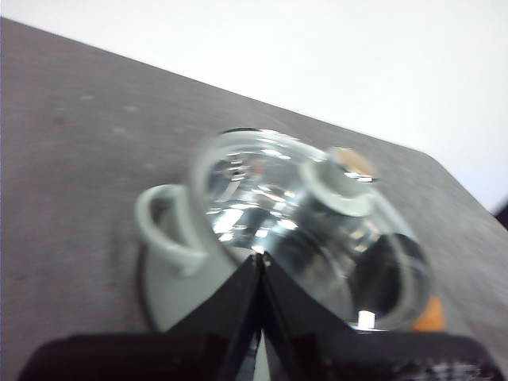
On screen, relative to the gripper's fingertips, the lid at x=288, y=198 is higher.
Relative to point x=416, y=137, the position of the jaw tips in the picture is lower.
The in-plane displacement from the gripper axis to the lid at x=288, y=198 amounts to 3 cm right and 8 cm down.
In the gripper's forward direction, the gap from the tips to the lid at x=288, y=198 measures 28 cm.
